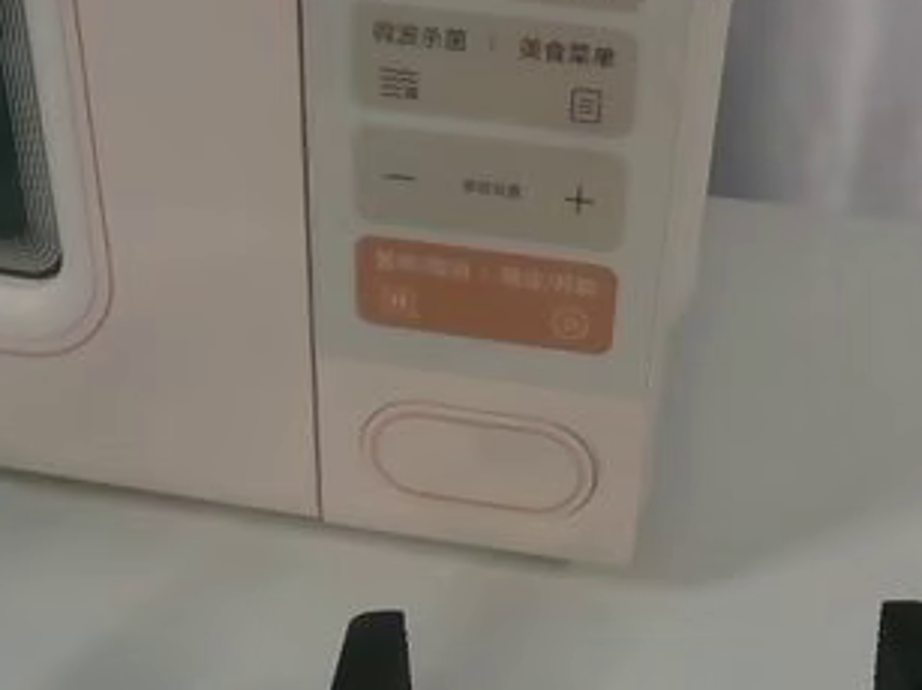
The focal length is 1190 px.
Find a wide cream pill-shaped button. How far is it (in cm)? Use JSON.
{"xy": [485, 457], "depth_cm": 28.2}
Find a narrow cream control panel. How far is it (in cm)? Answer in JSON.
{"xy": [506, 34], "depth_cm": 23.2}
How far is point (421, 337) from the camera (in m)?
0.268
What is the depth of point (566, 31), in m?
0.231
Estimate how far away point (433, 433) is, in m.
0.281
